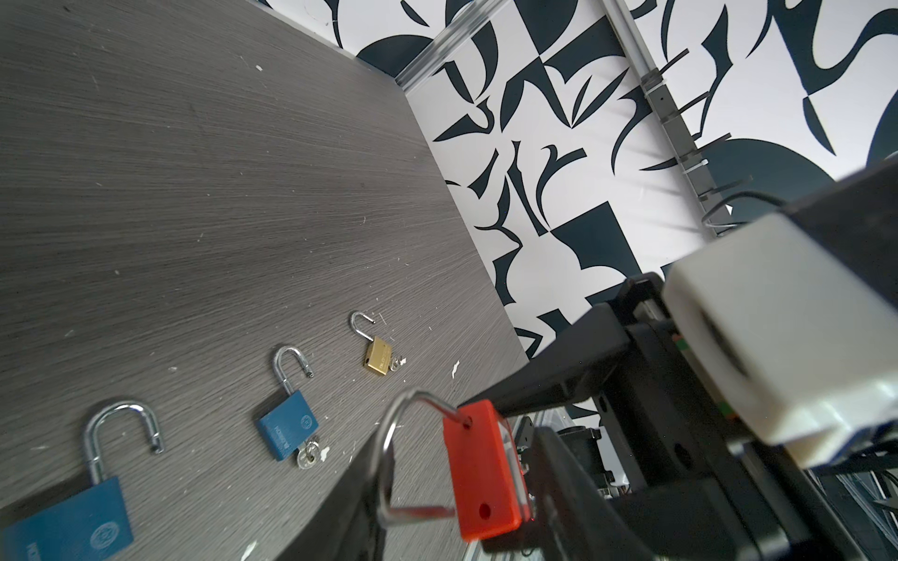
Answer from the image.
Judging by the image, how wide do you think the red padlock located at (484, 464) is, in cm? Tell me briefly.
Just about 2.5 cm.
